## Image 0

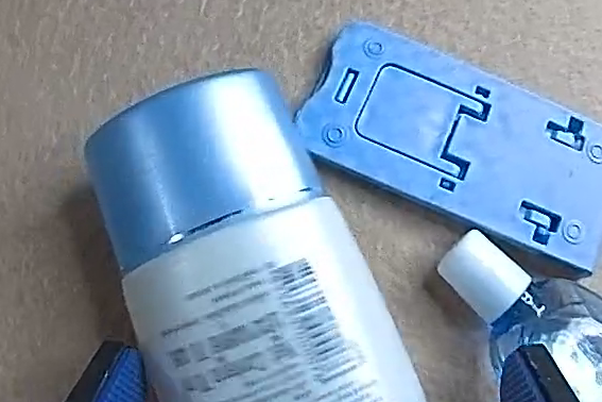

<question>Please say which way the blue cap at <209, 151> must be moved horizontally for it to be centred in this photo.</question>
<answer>right</answer>
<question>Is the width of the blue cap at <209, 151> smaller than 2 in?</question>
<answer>Yes</answer>
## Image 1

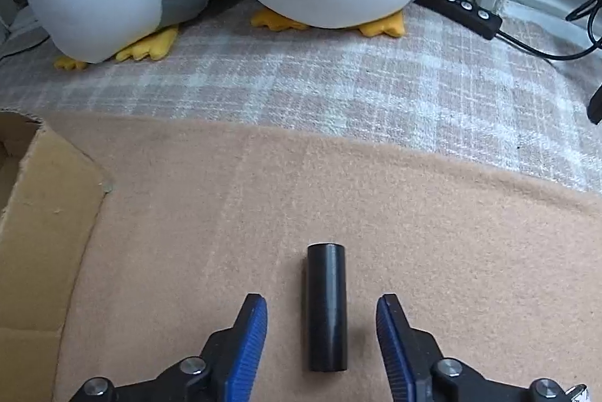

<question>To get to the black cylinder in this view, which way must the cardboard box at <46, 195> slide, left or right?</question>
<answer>right</answer>
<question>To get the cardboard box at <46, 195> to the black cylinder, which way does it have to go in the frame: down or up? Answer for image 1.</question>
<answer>down</answer>
